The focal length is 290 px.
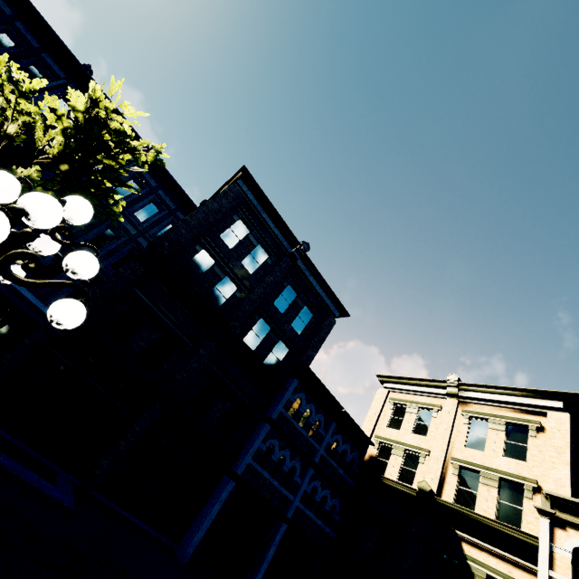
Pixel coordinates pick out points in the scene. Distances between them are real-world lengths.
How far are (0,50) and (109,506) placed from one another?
21.7 meters

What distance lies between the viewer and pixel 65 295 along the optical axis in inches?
564

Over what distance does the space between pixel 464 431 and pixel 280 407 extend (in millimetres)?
10989

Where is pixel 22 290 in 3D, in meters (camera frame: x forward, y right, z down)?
(13.10, -12.10, 0.06)

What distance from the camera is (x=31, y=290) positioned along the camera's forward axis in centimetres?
1359

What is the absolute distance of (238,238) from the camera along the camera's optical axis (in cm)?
1631

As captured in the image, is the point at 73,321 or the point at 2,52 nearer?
the point at 73,321

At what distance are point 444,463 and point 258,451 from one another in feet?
34.4

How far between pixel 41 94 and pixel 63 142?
945cm

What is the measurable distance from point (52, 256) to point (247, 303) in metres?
9.80

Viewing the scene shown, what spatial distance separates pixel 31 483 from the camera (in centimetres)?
787

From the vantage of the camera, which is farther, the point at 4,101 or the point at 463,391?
the point at 463,391

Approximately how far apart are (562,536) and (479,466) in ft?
12.6

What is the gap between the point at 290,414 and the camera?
16062 millimetres

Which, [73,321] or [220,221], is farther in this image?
[220,221]

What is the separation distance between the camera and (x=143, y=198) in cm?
1719

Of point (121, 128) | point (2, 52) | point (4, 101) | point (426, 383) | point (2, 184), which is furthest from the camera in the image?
point (426, 383)

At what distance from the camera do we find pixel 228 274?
15.4 metres

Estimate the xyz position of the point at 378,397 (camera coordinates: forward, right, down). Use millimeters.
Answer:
(22047, 6786, 8233)

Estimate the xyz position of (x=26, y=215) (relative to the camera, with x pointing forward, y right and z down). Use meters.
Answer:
(1.92, -1.75, -0.49)

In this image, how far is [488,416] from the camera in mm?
16578

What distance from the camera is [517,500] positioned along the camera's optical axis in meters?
13.3

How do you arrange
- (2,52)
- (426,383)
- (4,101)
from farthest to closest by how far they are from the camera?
(426,383) > (2,52) > (4,101)
